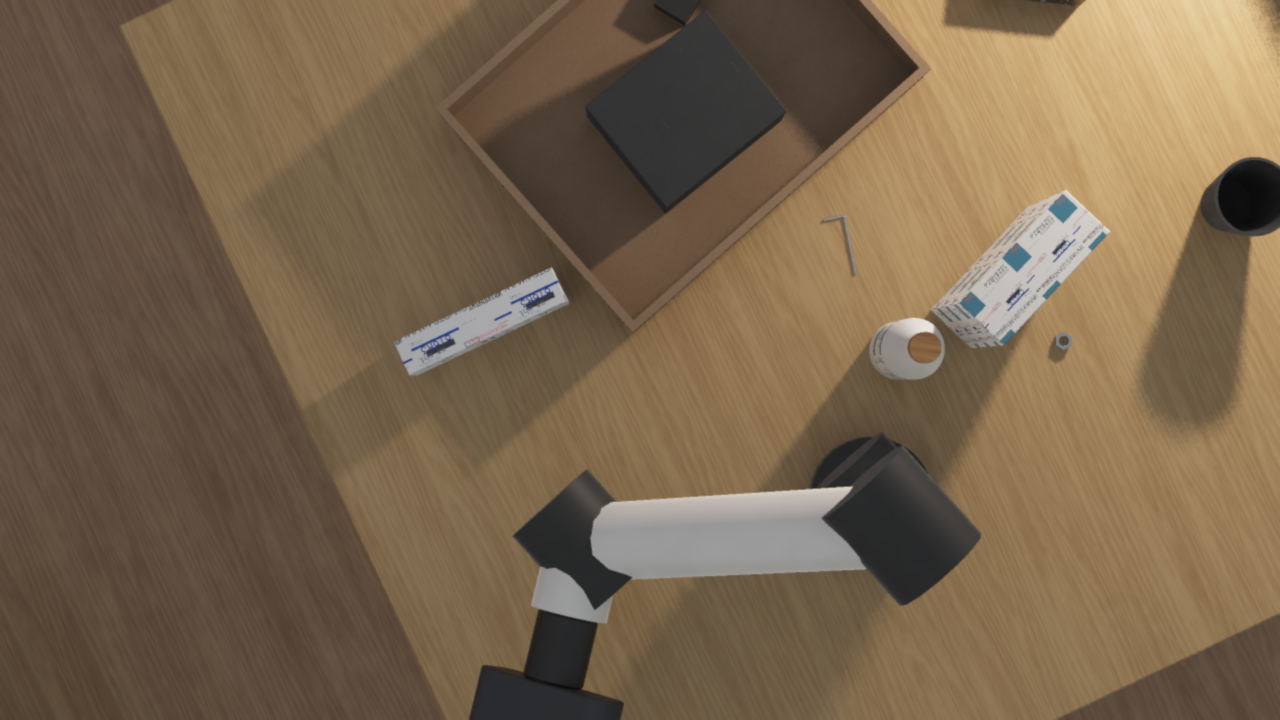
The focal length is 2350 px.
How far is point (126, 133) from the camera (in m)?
3.143
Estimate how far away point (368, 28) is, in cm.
243.0
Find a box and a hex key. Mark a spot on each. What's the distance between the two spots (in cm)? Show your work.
Box: at (481, 322), depth ≈ 234.1 cm
Hex key: at (848, 238), depth ≈ 242.6 cm
Offset across the image ≈ 38.4 cm
Depth offset = 242.6 − 234.1 = 8.5 cm
Total distance = √(offset across the image² + depth offset²) = √(38.4² + 8.5²) = 39.3 cm
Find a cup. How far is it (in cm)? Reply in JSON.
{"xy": [1244, 198], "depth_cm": 242.6}
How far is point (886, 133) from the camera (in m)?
2.430
